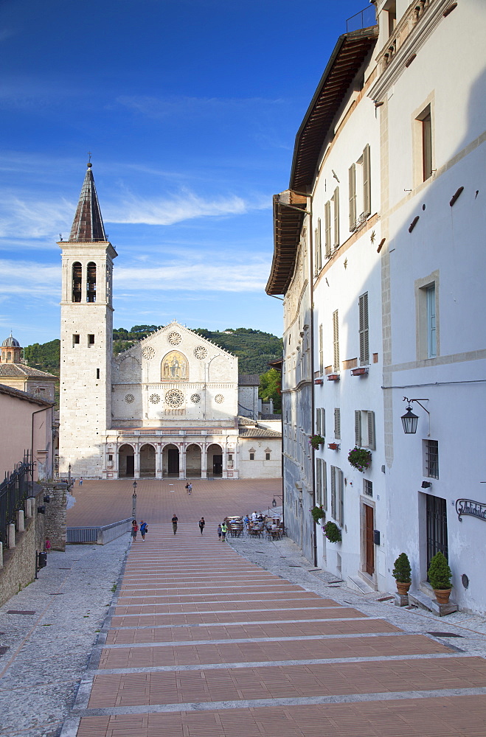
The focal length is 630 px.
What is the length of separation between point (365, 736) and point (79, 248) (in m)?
60.9

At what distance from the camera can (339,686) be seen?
590cm

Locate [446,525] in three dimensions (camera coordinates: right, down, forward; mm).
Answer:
(3041, 2352, 9461)

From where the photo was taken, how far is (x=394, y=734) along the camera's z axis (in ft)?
16.0

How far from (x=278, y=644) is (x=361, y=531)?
6.51m

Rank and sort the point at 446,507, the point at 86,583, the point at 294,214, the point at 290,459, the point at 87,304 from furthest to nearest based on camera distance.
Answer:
1. the point at 87,304
2. the point at 290,459
3. the point at 294,214
4. the point at 86,583
5. the point at 446,507

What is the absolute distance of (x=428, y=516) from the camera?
398 inches

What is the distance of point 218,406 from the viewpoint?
64062 millimetres

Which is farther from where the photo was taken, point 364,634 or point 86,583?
point 86,583

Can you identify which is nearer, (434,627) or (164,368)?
(434,627)

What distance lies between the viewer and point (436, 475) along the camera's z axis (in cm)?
966

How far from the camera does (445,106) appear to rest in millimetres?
9172

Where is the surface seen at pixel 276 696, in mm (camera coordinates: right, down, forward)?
(297, 2937, 5660)

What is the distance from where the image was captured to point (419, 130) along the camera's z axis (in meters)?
10.4

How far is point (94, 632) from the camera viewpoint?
9.77 meters

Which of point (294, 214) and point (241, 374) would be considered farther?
point (241, 374)

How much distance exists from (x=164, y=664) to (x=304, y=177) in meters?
16.2

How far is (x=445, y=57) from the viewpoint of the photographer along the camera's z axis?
9.13 metres

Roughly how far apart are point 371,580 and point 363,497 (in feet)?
5.58

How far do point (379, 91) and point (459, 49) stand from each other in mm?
3224

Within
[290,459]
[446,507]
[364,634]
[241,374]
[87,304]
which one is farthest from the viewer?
[241,374]

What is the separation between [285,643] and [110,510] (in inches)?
1422

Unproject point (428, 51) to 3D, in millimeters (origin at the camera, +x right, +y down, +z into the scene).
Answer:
(2864, -4881, 9758)
